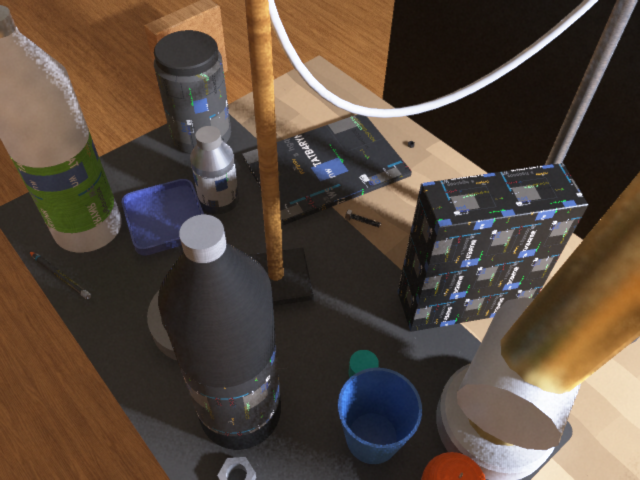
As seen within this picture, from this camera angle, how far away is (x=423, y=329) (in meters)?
0.732

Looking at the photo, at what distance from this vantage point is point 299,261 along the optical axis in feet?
2.529

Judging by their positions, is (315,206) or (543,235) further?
(315,206)

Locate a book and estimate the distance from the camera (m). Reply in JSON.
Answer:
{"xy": [331, 166], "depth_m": 0.876}

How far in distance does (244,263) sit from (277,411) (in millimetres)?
240

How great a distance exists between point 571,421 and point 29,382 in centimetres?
125.2

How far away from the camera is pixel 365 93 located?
0.989 metres

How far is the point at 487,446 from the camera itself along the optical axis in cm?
61.5

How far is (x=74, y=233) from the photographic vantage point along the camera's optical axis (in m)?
0.761

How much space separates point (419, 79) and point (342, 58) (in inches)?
43.85

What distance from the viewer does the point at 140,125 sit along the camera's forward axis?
2002 mm

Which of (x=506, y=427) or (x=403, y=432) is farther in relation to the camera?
(x=403, y=432)

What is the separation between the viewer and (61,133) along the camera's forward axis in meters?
0.649

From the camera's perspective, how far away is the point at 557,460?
2.111 ft

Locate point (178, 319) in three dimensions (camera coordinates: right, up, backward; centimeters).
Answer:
(-10.4, -5.8, -45.7)

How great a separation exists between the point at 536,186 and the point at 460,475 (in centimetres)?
28.2

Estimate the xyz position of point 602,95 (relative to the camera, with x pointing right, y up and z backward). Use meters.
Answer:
(0.409, 0.209, -0.902)

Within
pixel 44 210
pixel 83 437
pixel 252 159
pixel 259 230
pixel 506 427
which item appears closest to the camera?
pixel 506 427
